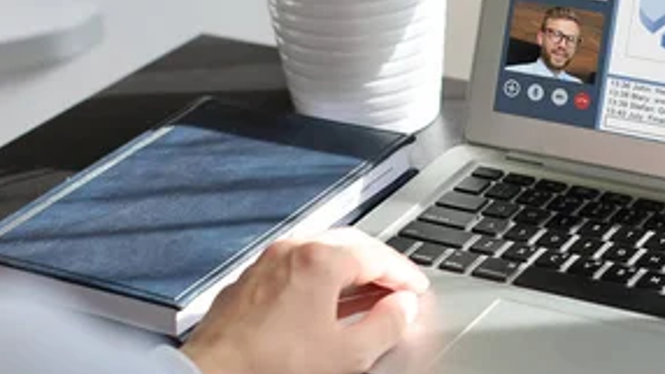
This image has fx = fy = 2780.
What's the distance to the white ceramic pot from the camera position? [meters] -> 1.58 m
